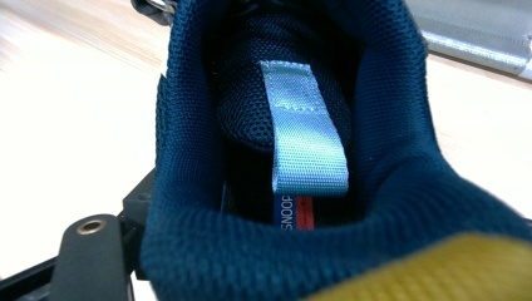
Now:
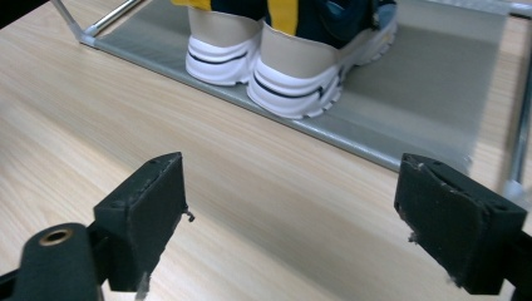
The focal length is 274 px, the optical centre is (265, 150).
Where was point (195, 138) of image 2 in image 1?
hidden
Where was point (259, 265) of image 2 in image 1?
hidden
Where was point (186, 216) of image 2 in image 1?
hidden
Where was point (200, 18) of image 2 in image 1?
out of view
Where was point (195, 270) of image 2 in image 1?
hidden
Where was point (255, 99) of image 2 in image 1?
out of view
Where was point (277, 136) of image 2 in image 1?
hidden
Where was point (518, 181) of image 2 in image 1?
out of view
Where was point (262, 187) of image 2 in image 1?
hidden
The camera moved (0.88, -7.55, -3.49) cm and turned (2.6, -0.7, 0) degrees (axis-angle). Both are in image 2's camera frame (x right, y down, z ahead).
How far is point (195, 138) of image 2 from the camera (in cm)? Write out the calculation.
Match in image 1: hidden, so can't triangulate
Depth by eye: about 25.6 cm
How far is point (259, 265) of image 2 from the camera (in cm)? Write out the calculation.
Match in image 1: hidden, so can't triangulate
Depth by eye: about 19.3 cm
